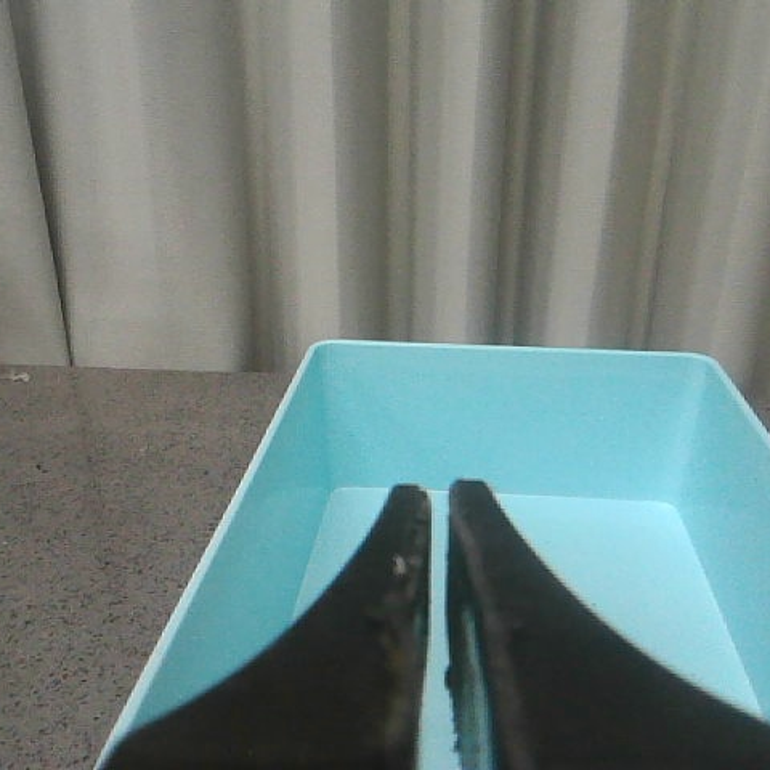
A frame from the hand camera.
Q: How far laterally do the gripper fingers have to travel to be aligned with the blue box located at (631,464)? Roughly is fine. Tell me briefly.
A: Maybe 12 cm to the right.
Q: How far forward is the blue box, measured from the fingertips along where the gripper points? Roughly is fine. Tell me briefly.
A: Looks like 34 cm.
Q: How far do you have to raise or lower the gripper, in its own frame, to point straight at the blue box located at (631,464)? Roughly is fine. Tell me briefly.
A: Shift 16 cm down.
